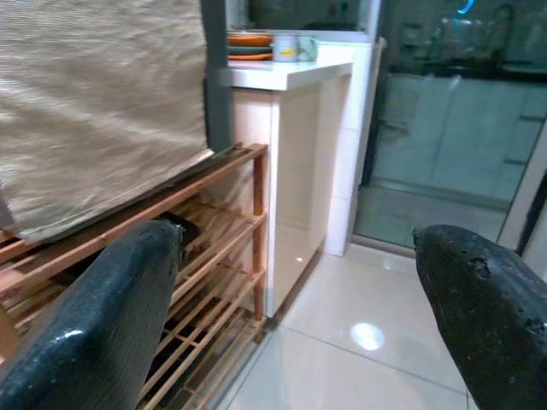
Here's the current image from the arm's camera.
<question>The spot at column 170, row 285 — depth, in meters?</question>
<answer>In this image, the depth of the spot at column 170, row 285 is roughly 0.091 m.</answer>
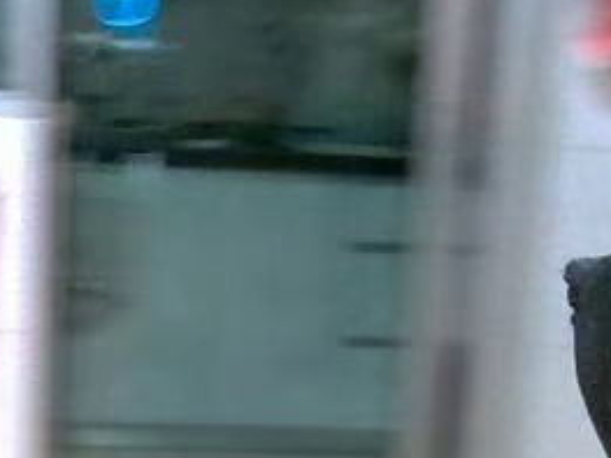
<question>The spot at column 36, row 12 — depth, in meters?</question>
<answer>In this image, the depth of the spot at column 36, row 12 is roughly 1.086 m.</answer>
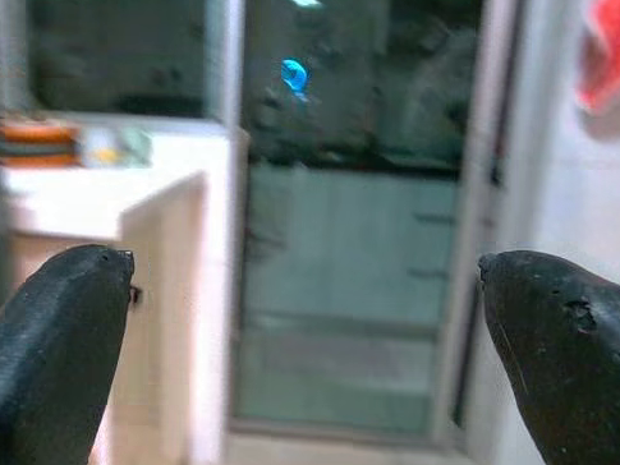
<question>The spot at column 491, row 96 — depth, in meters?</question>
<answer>In this image, the depth of the spot at column 491, row 96 is roughly 1.139 m.</answer>
